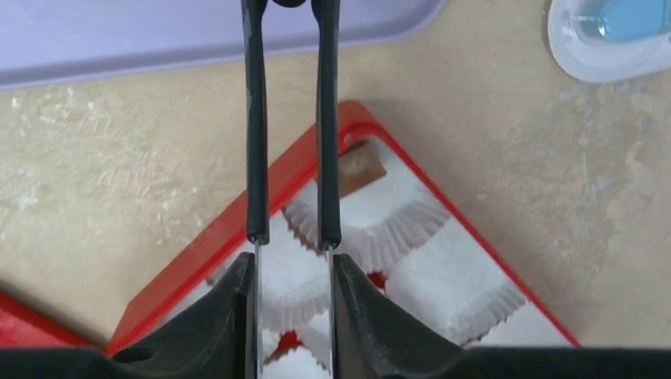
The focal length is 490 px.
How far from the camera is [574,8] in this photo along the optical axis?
261 millimetres

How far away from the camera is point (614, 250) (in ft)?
1.050

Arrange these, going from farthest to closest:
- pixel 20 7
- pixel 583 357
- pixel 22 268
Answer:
pixel 22 268 → pixel 20 7 → pixel 583 357

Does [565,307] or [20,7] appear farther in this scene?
[565,307]

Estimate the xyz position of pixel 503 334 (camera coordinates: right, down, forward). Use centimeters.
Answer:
(10.5, 9.2, 30.7)

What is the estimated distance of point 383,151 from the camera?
0.265m

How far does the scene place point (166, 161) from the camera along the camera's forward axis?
0.266 metres

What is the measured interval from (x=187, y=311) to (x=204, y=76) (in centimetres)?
18.5

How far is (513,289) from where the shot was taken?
29.8cm

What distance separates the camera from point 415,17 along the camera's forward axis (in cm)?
25.1

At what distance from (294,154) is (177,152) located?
68 mm

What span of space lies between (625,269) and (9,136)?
0.383m

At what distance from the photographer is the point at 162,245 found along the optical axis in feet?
0.928

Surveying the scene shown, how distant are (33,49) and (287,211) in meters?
0.153

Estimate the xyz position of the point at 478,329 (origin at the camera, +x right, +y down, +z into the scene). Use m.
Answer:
(0.089, 0.087, 0.304)

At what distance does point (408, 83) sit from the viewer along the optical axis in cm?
26.8

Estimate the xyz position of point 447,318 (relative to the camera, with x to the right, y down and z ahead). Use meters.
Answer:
(0.069, 0.080, 0.302)

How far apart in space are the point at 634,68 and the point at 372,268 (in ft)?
0.587

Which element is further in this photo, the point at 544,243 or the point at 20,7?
the point at 544,243

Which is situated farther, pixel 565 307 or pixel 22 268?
pixel 565 307

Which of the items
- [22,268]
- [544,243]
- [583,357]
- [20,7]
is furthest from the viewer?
[544,243]

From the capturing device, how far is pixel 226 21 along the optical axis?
24.3cm

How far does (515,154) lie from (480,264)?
6.8 centimetres
